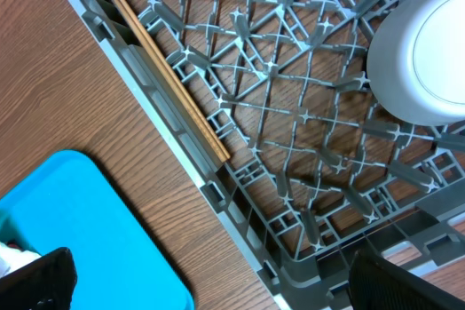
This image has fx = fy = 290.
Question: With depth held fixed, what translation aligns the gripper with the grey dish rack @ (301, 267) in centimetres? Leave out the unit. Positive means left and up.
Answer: -10.3, -18.1

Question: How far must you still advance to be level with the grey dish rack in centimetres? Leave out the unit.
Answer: 17.8

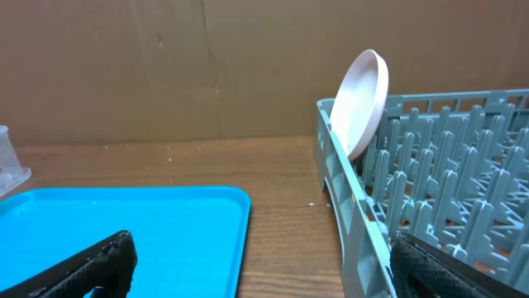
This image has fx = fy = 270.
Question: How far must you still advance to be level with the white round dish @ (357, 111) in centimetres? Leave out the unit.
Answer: 37.4

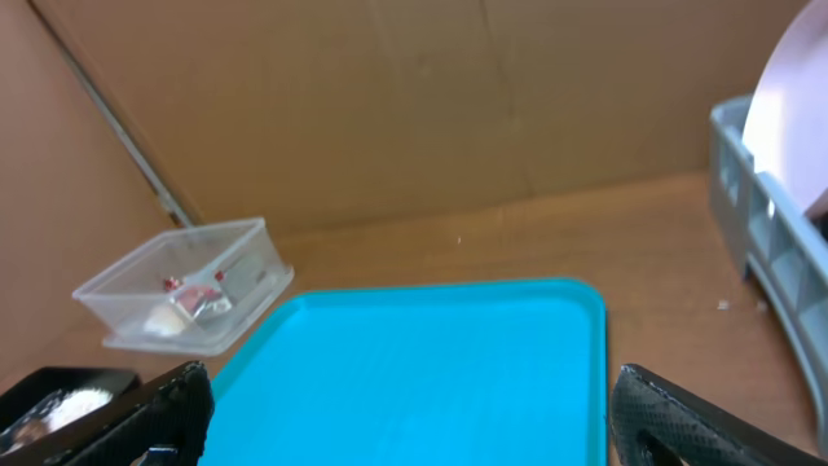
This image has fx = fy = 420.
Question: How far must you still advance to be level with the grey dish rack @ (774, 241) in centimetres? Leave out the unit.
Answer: 19.1

